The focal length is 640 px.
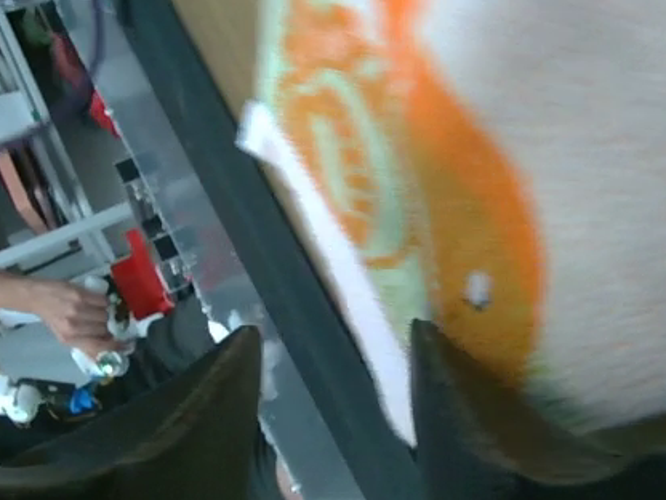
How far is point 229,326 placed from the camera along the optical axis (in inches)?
25.53

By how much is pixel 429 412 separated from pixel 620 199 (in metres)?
0.043

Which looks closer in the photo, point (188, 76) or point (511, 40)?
point (511, 40)

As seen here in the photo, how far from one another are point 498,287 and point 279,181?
15.0 cm

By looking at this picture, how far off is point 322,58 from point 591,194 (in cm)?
8.0

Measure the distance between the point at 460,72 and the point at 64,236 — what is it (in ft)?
6.287

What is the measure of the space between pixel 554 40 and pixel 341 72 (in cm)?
6.6

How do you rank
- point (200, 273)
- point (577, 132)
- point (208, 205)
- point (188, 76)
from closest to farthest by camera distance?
point (577, 132), point (188, 76), point (208, 205), point (200, 273)

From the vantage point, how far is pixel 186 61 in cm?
32.0

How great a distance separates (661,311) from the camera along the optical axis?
0.093 meters

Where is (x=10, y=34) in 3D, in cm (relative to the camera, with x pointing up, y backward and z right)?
(70.4, -209.7, -105.4)

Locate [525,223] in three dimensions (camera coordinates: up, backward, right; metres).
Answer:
(0.005, -0.109, 0.033)

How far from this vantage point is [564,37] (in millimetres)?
86

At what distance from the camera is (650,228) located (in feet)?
0.284

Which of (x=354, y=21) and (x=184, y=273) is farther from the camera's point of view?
(x=184, y=273)

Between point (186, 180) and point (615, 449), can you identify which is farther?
point (186, 180)

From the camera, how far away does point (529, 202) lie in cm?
10.6

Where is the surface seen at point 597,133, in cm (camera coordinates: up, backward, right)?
(1.6, -8.7, 3.7)

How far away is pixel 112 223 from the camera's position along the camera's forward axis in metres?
1.923

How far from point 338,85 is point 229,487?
91mm

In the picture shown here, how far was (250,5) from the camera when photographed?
0.655 feet

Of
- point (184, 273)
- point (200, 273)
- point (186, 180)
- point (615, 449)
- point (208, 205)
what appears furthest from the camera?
point (184, 273)

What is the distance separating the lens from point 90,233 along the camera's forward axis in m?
1.918
